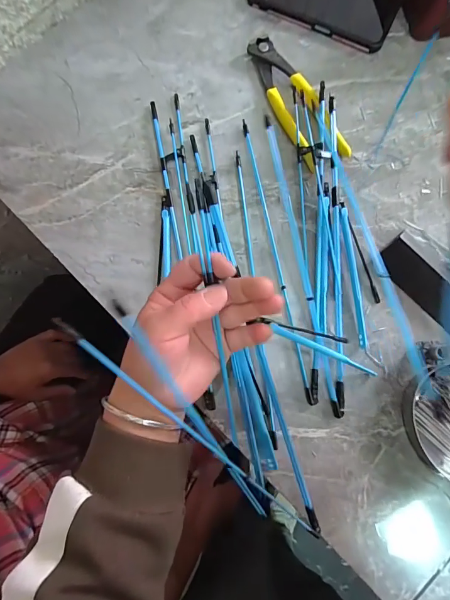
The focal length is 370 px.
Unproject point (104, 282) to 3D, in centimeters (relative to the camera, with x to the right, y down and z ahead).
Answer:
(-12.6, -1.8, 38.5)

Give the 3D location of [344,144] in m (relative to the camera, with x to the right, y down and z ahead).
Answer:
(0.127, -0.166, 0.392)

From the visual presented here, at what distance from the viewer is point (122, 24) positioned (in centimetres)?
42.9

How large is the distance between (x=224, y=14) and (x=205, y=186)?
8.53 inches

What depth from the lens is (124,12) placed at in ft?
1.414

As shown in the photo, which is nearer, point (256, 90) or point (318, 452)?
point (318, 452)

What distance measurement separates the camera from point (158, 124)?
1.335 ft

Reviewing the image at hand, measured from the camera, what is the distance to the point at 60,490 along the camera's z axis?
248mm

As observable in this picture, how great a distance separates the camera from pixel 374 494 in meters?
0.355

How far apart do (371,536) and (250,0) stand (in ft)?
1.938

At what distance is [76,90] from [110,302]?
0.245 meters

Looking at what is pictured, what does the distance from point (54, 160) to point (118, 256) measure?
130 millimetres

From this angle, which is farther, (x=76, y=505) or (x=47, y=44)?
(x=47, y=44)

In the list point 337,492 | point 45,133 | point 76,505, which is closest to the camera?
point 76,505

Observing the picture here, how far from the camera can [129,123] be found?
0.408 meters

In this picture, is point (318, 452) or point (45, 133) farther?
point (45, 133)

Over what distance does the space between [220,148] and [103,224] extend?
151mm

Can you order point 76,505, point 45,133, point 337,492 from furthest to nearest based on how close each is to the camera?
point 45,133
point 337,492
point 76,505

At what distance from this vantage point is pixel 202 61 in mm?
422

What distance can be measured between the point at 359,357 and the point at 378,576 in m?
0.203

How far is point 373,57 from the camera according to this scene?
42.2cm

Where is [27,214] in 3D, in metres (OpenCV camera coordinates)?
(-0.210, -0.092, 0.393)

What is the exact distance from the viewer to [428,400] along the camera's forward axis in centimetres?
36.2
